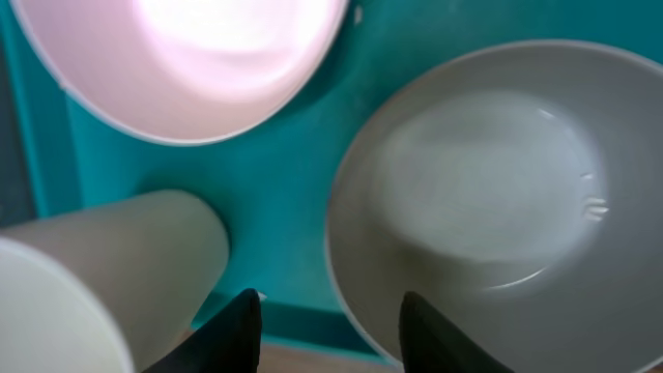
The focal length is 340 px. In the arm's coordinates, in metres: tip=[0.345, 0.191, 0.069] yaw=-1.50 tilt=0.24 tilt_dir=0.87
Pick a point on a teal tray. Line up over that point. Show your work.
Teal tray: at (261, 174)
Going straight down, the gripper lands at: (344, 252)
Error right in the image ≈ -0.046 m
Error up in the image ≈ 0.020 m
Image right, in the arm's axes = (cos(yaw), sin(yaw)) = (cos(-1.50), sin(-1.50)) = (0.071, -0.997)
Image up, in the arm's axes = (-sin(yaw), cos(yaw)) = (0.997, 0.071)
Move = error right * image right + error up * image up = -0.046 * (0.071, -0.997) + 0.020 * (0.997, 0.071) = (0.017, 0.047) m
New position = tip + move = (0.345, 0.191) + (0.017, 0.047) = (0.362, 0.238) m
Length of the move = sqrt(0.017^2 + 0.047^2) = 0.050 m
Lined up before the move (within 0.02 m)? 0.050 >= 0.02, so no
